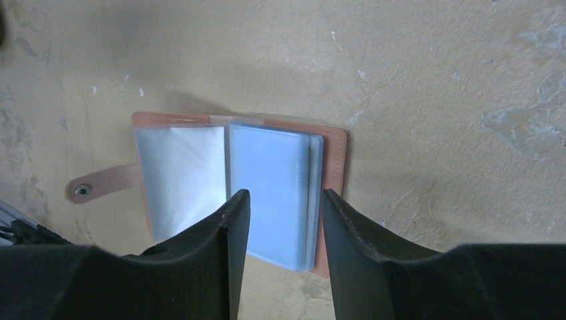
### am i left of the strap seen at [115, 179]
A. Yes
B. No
B

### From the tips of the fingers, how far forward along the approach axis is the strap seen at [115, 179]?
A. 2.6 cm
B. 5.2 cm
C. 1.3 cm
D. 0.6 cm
B

